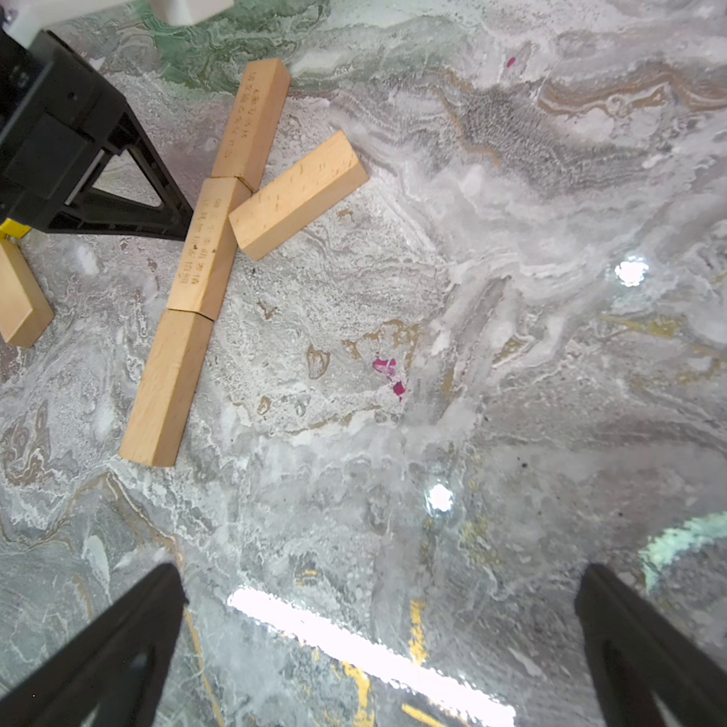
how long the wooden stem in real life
2.9 inches
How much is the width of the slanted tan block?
1.1 inches
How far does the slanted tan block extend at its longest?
3.0 inches
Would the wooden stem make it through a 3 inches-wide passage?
yes
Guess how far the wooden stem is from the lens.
8.8 inches
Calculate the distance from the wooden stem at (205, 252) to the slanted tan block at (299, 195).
2.4 inches
